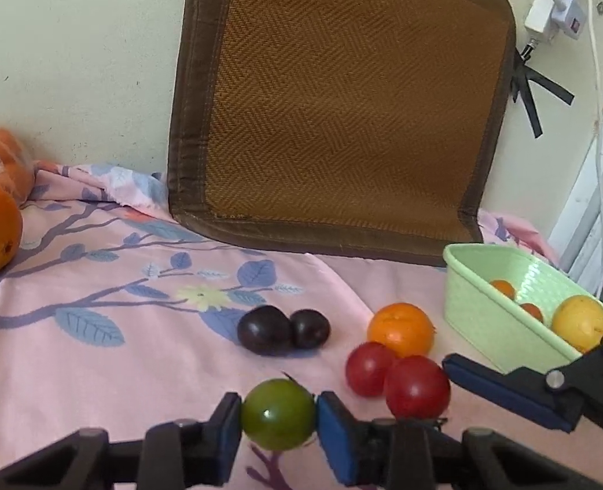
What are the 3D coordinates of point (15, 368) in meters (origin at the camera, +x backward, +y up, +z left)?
(-0.162, -0.053, 0.133)

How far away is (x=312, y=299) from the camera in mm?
300

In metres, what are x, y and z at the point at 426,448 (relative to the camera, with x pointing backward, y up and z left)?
(-0.085, -0.044, -0.028)

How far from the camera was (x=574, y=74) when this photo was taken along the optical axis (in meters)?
0.53

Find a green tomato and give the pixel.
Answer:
(278, 414)

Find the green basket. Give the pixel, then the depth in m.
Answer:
(489, 310), 0.284 m

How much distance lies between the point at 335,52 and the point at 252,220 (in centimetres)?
18.6

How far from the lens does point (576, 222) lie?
639 millimetres

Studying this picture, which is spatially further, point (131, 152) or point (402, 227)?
point (402, 227)

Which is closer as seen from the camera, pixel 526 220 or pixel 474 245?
pixel 474 245

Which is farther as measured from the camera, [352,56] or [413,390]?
[352,56]

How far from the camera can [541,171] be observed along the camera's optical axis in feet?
1.97

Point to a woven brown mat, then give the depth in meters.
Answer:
(333,96), 0.415 meters

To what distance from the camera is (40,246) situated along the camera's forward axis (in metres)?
0.26

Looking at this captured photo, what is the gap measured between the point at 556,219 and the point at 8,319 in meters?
0.78

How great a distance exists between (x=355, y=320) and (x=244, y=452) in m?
0.14

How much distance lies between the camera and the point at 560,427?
0.409ft

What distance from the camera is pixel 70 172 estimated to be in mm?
351

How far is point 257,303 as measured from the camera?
0.28m

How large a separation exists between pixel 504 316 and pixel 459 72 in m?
0.30
